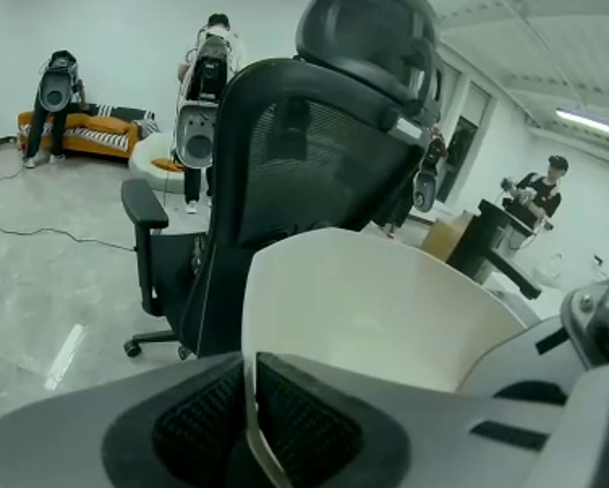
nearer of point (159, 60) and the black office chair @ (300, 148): The black office chair @ (300, 148).
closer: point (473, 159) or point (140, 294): Point (140, 294).
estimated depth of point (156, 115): 2.58 m.
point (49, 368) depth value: 0.55 m.
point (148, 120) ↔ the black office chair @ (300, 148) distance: 3.16 m.
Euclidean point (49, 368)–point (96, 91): 3.49 m.
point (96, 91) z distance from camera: 2.15 m.
